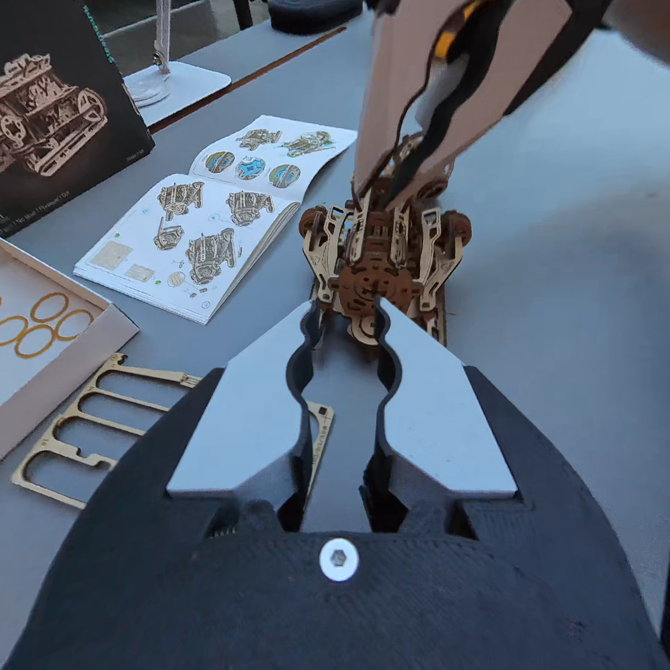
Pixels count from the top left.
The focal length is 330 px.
Which of the point at (311, 131) and the point at (668, 476) is at the front, depth-wise?
A. the point at (311, 131)
B. the point at (668, 476)
B
From the camera, how far is the point at (592, 592)?
A. 48 mm
B. 78 mm
C. 19 mm
D. 30 mm
A
the point at (500, 552) further from lens than the point at (369, 447)
A. No
B. Yes
A
Could you tell me how far apart the point at (668, 476) and the point at (186, 245) really are?
A. 117 mm
B. 365 mm
C. 207 mm
D. 645 mm
B
Taking depth into account, what's the distance between the point at (482, 248) and the point at (369, 447)?
A. 368 mm
B. 192 mm
C. 705 mm
D. 100 mm
B
How far away does the point at (186, 245) sit from the point where this was shot?
A. 289 mm
B. 149 mm
A
